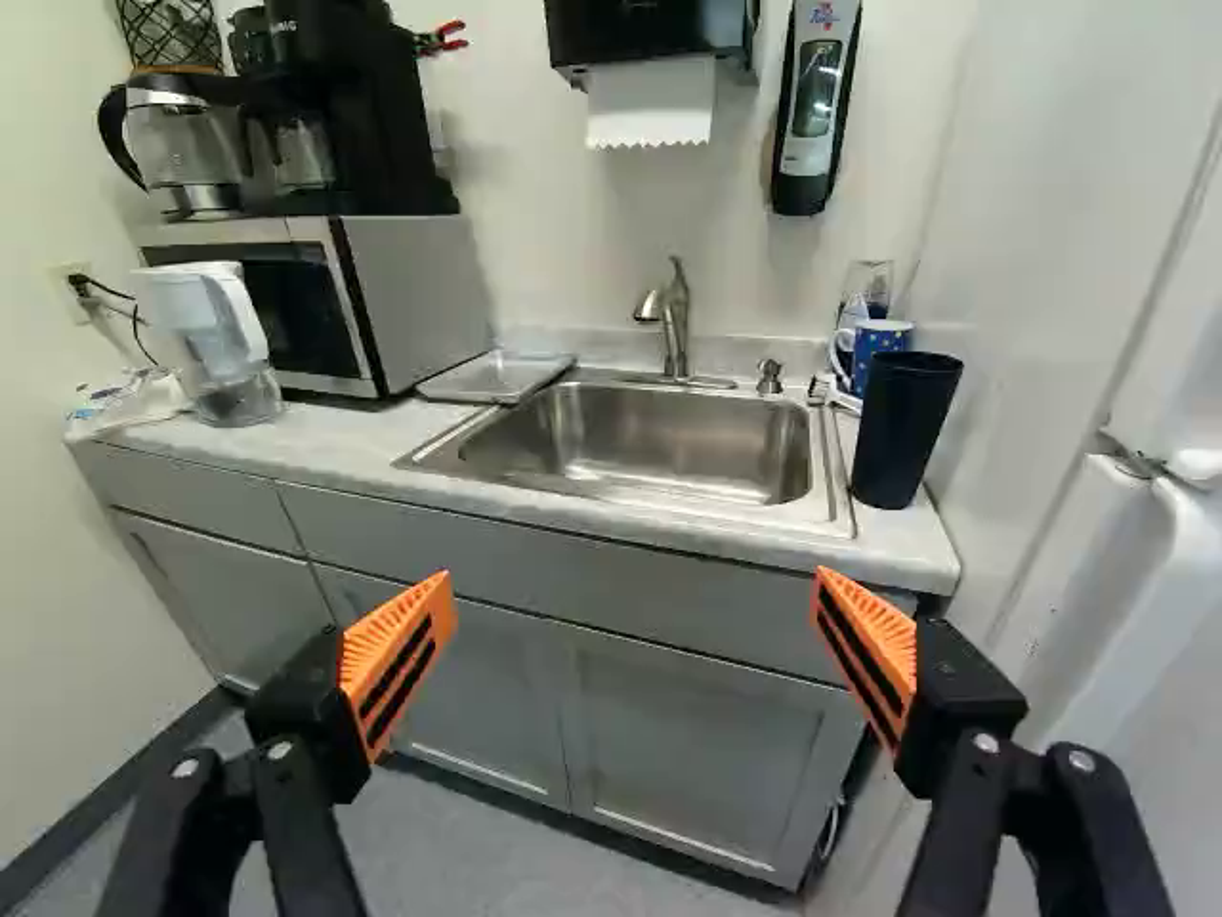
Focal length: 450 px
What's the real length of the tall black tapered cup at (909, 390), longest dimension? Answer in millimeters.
179mm

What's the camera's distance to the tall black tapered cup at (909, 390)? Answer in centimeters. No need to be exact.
46cm

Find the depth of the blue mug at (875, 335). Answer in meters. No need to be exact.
0.75m

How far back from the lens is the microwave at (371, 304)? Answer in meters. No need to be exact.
0.77m

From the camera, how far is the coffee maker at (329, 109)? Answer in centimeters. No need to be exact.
75cm

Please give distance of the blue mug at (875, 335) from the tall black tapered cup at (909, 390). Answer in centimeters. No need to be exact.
35cm

